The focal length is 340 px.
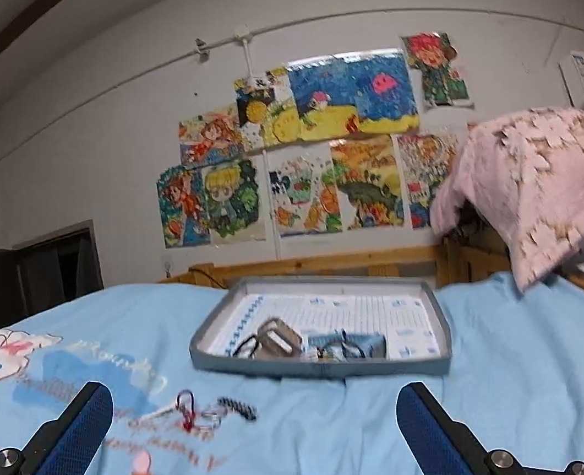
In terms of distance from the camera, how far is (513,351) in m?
0.309

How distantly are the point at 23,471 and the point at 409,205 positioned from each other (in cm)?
134.5

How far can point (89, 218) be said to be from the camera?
1619 millimetres

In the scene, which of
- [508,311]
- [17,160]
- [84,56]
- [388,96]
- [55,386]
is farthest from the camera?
[17,160]

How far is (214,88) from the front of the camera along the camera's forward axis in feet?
4.650

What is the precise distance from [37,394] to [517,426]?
19.13 inches

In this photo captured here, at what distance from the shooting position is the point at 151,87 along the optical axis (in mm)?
1490

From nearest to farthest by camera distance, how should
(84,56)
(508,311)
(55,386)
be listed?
(55,386) → (508,311) → (84,56)

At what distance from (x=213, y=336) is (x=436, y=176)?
3.588 feet

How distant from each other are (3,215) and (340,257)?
2.400 metres

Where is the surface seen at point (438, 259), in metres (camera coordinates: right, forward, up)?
(0.562, 1.207, -0.068)

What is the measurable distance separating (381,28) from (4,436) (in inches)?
65.78

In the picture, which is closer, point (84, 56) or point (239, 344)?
point (239, 344)

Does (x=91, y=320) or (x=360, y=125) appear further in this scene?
(x=360, y=125)

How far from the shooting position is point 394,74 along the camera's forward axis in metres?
1.248

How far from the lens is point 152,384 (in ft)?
1.232

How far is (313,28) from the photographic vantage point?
130.6cm

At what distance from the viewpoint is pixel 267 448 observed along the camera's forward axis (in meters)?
0.247

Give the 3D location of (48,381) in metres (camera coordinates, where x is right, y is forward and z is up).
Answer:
(-0.304, 0.316, -0.172)

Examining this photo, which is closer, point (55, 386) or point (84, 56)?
point (55, 386)

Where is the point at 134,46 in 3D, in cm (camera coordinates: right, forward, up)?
(-80.7, 150.5, 109.3)

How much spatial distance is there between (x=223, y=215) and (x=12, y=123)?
1.953m

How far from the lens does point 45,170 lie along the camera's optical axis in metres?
1.697
